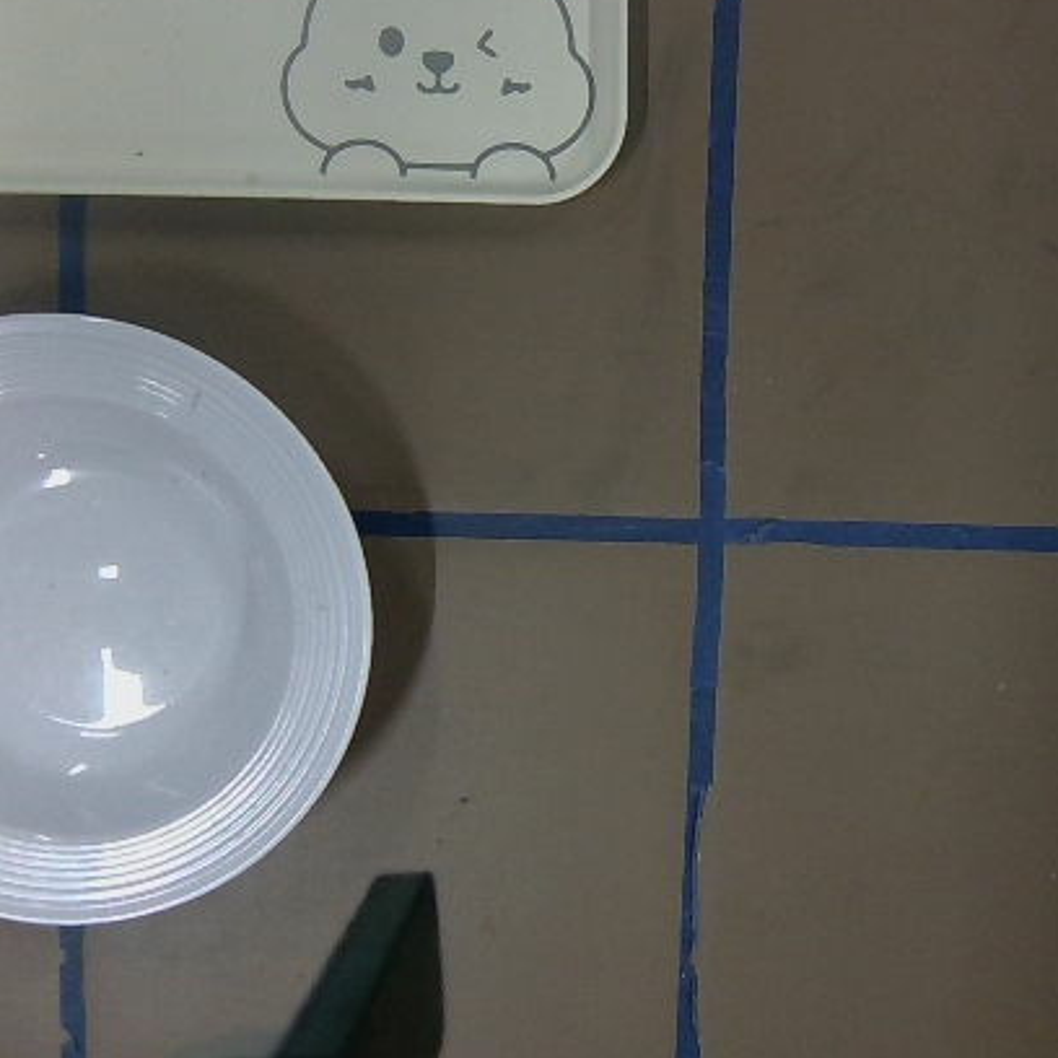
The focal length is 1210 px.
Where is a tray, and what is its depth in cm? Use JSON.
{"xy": [128, 16], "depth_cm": 44.6}
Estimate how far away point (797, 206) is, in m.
0.465
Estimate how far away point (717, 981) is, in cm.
49.1
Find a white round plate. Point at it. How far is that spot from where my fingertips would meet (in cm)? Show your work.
Where the fingertips would meet: at (796, 893), depth ≈ 16.0 cm
White round plate: at (123, 628), depth ≈ 46.4 cm
Forward = object depth - fingertip depth = 46.4 - 16.0 = 30.4 cm
Right of the fingertips ≈ -23.7 cm
Down from the fingertips ≈ 0.8 cm
Distance = √(forward² + right² + down²) = √(30.4² + (-23.7)² + 0.8²) = 38.6 cm
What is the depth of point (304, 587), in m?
0.443
